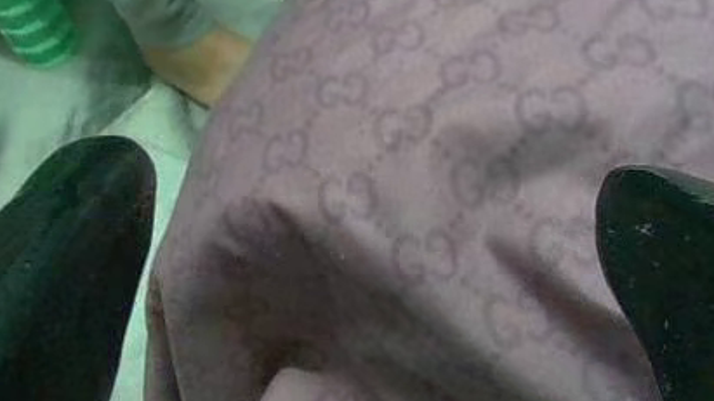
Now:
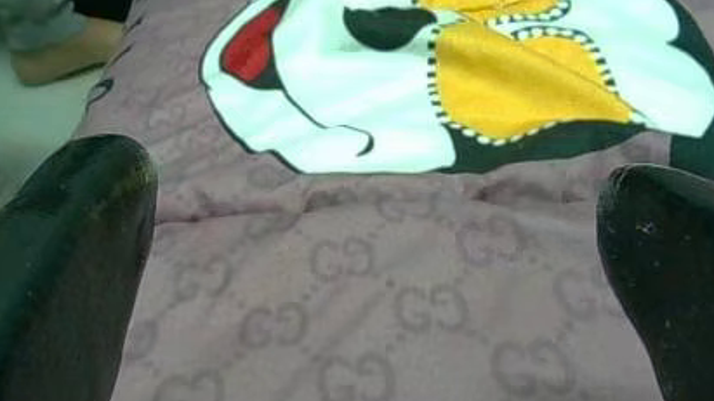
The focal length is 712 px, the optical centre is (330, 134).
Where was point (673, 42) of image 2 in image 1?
out of view
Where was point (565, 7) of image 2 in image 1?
out of view
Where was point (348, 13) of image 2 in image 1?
out of view
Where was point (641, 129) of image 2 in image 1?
out of view
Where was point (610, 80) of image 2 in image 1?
out of view
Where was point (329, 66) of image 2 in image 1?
out of view
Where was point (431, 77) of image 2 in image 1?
out of view
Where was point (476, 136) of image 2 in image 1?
out of view
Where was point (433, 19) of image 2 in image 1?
out of view
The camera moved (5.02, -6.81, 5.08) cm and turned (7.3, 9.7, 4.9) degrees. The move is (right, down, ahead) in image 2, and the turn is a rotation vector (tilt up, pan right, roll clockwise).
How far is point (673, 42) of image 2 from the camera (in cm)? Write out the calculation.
Match in image 1: out of view, so can't triangulate
Depth by eye ≈ 26.1 cm
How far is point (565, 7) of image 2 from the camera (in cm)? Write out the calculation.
Match in image 1: out of view, so can't triangulate
Depth by eye ≈ 28.2 cm
